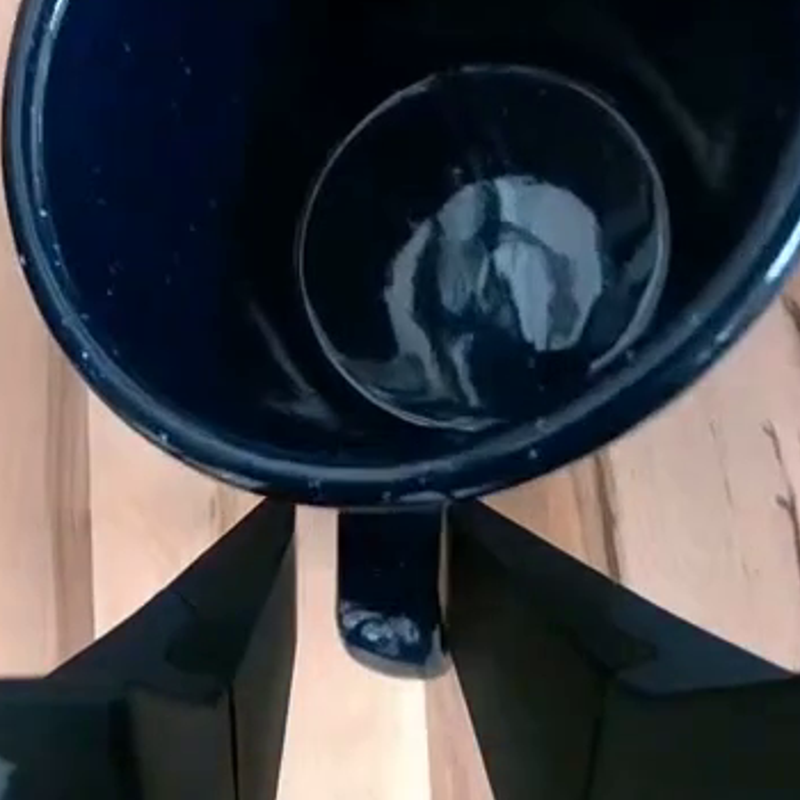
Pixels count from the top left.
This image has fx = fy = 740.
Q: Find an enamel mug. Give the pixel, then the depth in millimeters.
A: (440, 238), 151mm
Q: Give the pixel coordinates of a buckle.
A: Not visible
